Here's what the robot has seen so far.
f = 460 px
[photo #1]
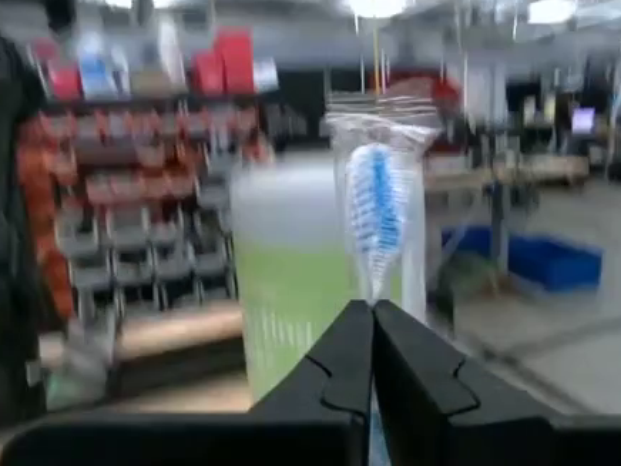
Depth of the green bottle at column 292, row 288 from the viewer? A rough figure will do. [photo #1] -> 22 cm
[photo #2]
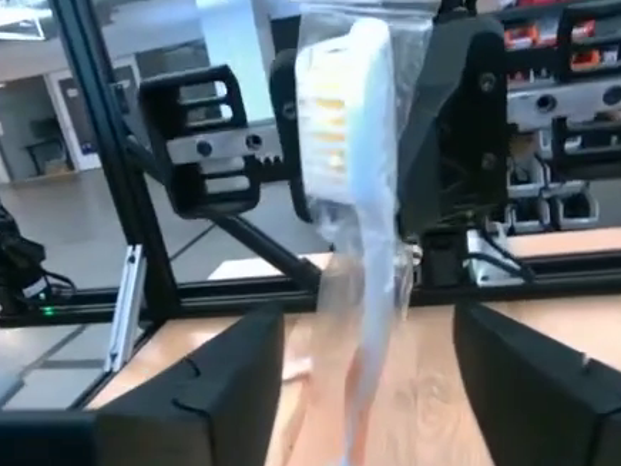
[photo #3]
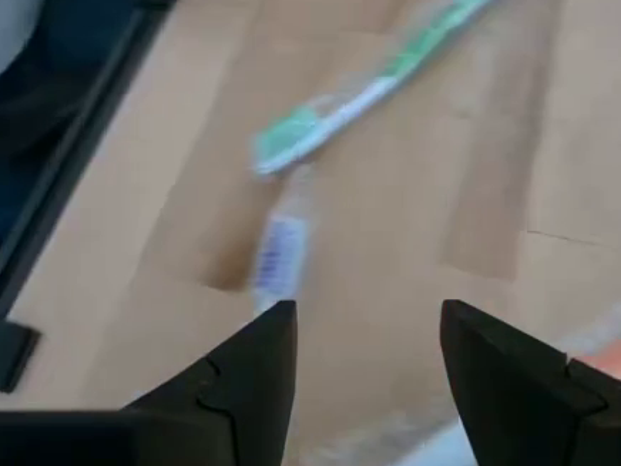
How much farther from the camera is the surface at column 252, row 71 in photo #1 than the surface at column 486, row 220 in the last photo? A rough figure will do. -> 190 cm
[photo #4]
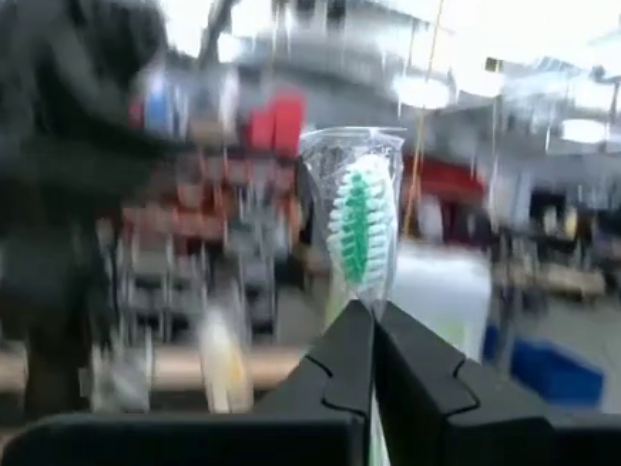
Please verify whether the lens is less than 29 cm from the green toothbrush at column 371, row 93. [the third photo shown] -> Yes
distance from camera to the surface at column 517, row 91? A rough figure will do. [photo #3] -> 19 cm
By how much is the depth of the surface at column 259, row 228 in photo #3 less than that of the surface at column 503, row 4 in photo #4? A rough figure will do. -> 381 cm
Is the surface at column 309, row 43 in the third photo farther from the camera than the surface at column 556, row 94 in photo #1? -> No
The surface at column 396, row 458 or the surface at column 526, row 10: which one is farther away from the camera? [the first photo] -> The surface at column 526, row 10
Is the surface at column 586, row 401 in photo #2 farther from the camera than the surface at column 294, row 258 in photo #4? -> No
